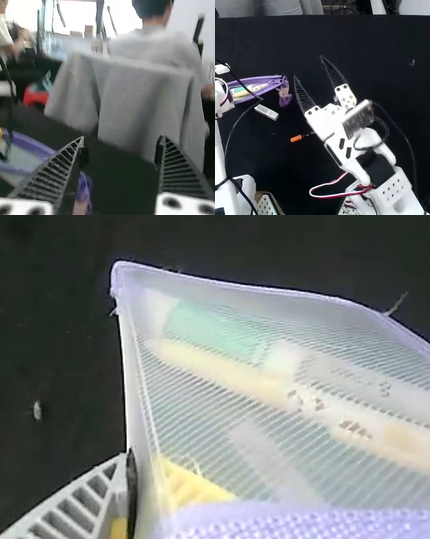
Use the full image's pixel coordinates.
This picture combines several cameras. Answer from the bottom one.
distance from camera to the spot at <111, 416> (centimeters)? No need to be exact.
28cm

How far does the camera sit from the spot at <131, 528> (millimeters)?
125mm

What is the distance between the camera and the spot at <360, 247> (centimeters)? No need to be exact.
31cm

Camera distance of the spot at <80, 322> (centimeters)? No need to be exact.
28cm

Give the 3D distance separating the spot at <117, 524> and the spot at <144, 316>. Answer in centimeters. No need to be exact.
14cm

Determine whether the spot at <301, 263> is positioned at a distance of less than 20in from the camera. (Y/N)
Y

